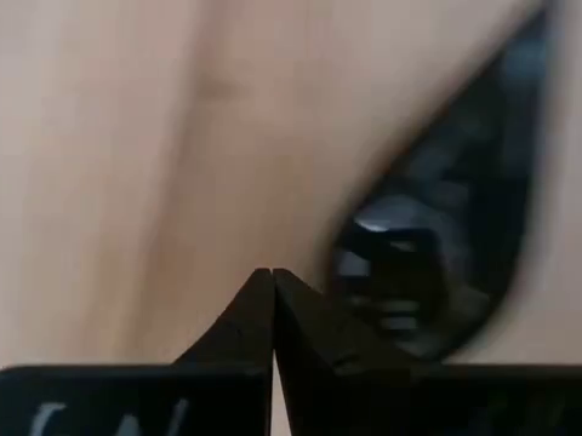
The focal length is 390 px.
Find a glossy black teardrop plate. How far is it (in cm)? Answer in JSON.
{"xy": [427, 241], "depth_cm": 10.8}
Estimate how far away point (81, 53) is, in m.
0.11
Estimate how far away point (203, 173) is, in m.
0.11
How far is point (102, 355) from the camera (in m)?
0.12
